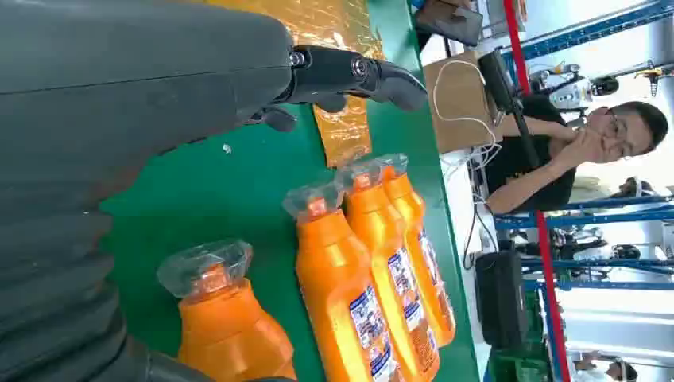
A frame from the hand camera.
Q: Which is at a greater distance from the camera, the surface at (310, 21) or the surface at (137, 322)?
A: surface at (310, 21)
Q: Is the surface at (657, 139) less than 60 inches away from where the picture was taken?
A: Yes.
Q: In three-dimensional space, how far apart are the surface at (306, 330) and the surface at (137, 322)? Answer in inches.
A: 6.8
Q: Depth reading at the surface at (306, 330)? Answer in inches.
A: 14.2
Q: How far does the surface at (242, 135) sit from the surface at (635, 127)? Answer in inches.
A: 46.5
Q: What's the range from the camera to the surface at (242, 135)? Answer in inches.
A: 13.2
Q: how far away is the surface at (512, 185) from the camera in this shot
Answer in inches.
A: 44.9
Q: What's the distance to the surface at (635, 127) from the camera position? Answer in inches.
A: 39.6
